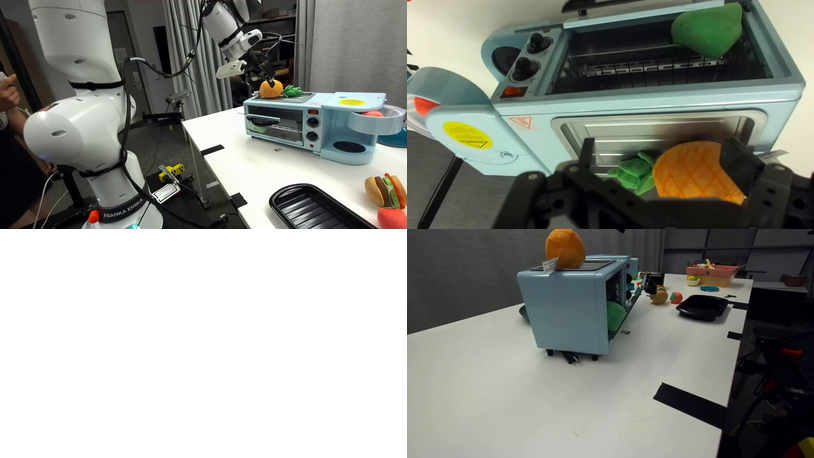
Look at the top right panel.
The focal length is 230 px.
<question>Please report the distance between the lens and the spot at (x=741, y=171). Answer in inches.</question>
<answer>About 5.2 in.</answer>
<question>How far off is the knobs at (x=524, y=68) from whoever took this picture? Answer in inches.</question>
<answer>The knobs at (x=524, y=68) sits about 11.9 in away.</answer>
<question>Give the depth of the metal tray at (x=655, y=126) relative to the camera. Answer in inches.</question>
<answer>10.5 in, roughly.</answer>
<question>What's the camera's distance to the spot at (x=770, y=93)? Answer in inches.</question>
<answer>About 8.1 in from the camera.</answer>
<question>I'd like the distance from the camera to the spot at (x=618, y=105). Answer in inches.</question>
<answer>That's 9.5 in.</answer>
<question>Seen from the camera, which is farther off, the spot at (x=517, y=49) or the spot at (x=472, y=92)?</question>
<answer>The farther one is the spot at (x=517, y=49).</answer>
<question>How far does the camera sit from the spot at (x=583, y=191)? Answer in inches.</question>
<answer>Approximately 3.8 in.</answer>
<question>The spot at (x=472, y=110) is how far from the camera? Answer in inches.</question>
<answer>The depth is 10.7 in.</answer>
